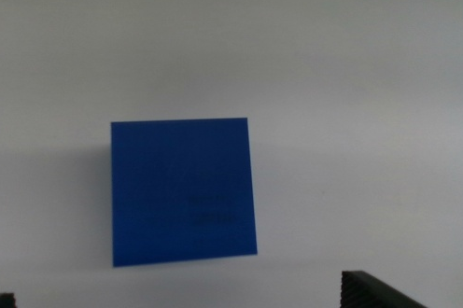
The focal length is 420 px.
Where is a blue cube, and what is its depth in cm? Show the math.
Position in the image: (183, 191)
Opposite edges: (180, 120), (185, 260)
Span in the image = √((185 − 180)² + (260 − 120)²) = 140 px
Actual span ≈ 4.9 cm
Distance = focal length × actual span ÷ span in the image = 420 × 4.9 ÷ 140 = 14.7 cm
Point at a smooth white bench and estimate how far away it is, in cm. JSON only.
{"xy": [382, 83], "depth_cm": 19.8}
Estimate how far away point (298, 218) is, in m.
0.194
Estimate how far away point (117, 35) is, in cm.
19.6
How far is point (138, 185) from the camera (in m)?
0.147
